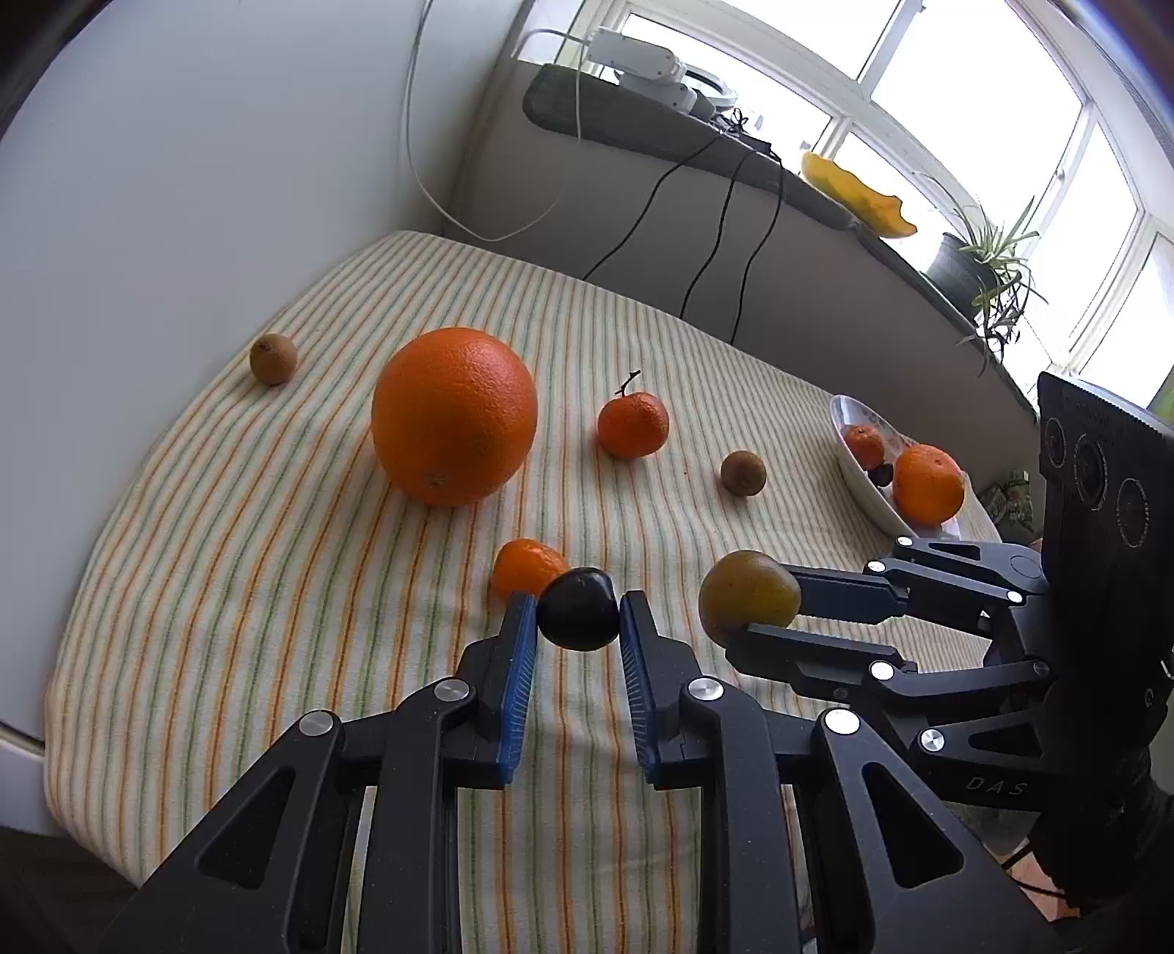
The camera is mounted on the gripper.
<question>In this photo, which way should my eyes move to go from the small oval orange kumquat-like fruit at (525, 566) to the small brown round fruit at (274, 358), left or right?</question>
<answer>left</answer>
<question>To avoid crossing, the arm entering from the image's right edge should take which object, the small brown round fruit at (274, 358) or the stemmed tangerine at (633, 424)?</question>
<answer>the stemmed tangerine</answer>
<question>To drag a selection box from the center of the small dark purple plum-like fruit at (578, 610) to the center of the stemmed tangerine at (633, 424) in top-origin pixel coordinates, would the y displacement be positive or negative?</question>
<answer>negative</answer>
